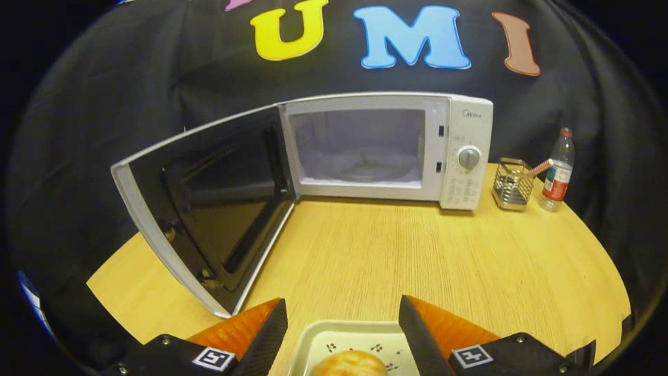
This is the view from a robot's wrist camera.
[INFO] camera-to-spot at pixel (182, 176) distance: 17.8cm.
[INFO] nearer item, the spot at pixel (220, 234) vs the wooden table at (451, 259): The spot at pixel (220, 234).
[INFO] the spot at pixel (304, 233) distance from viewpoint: 38.6cm.
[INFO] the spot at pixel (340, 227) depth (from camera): 38.8cm.
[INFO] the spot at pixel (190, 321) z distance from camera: 21.9cm.
